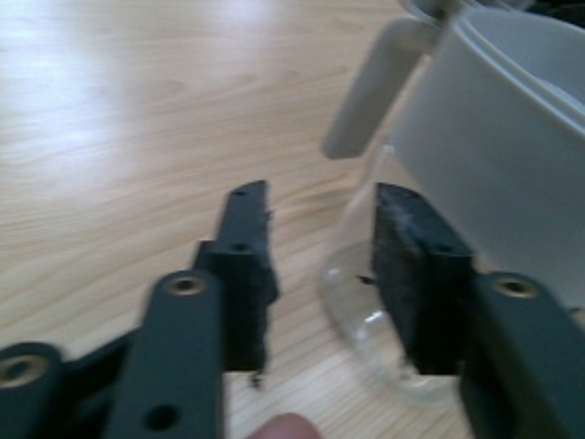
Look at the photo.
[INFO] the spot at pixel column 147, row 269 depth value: 153 millimetres.
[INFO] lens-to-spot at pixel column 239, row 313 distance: 80 millimetres.
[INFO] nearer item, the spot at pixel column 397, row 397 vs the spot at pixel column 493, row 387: The spot at pixel column 493, row 387.
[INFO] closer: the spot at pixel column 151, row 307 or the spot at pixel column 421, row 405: The spot at pixel column 151, row 307.
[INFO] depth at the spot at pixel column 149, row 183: 182 millimetres.
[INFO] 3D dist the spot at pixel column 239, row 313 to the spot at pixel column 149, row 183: 119 millimetres.
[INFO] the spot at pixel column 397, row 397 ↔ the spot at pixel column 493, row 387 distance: 87 millimetres.
